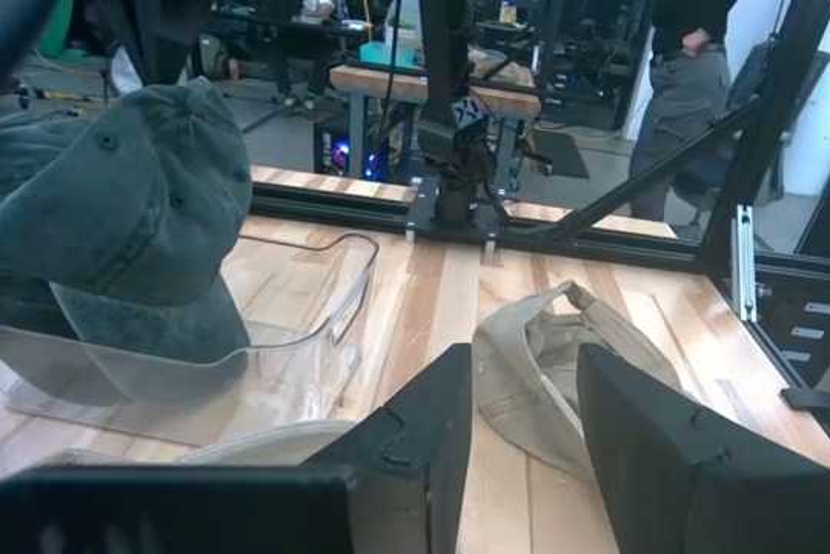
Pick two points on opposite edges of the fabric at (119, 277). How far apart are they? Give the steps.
True size ≈ 19.2 cm
Opposite edges: (119, 99), (119, 399)
Apparent size = 399 − 99 = 300 px
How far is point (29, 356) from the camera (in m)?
0.305
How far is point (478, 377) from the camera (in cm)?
40.7
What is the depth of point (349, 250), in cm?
62.9
